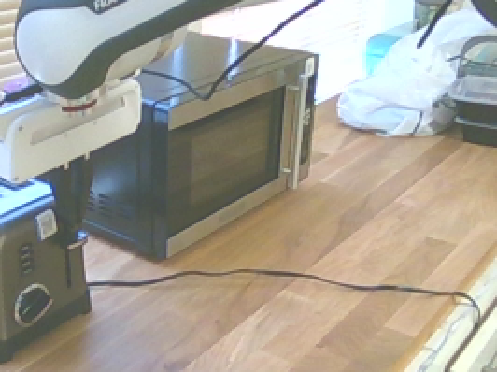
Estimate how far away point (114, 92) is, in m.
0.842
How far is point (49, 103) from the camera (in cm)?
79.6
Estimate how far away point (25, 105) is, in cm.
78.7
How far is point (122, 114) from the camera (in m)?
0.883
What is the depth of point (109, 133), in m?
0.880
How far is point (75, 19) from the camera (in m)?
0.616
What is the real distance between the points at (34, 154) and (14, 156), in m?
0.028
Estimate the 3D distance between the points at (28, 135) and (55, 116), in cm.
3.6
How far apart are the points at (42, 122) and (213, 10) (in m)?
0.284
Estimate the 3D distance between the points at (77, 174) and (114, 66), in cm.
25.1
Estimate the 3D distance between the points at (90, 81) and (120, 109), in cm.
23.3
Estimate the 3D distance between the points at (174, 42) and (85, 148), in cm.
19.0
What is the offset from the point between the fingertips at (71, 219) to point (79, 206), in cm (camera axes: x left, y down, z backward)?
-1.0, -1.6, 0.7
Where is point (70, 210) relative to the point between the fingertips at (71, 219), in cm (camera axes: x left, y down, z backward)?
-0.1, -1.0, 2.7
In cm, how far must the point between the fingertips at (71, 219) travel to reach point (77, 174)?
6.1
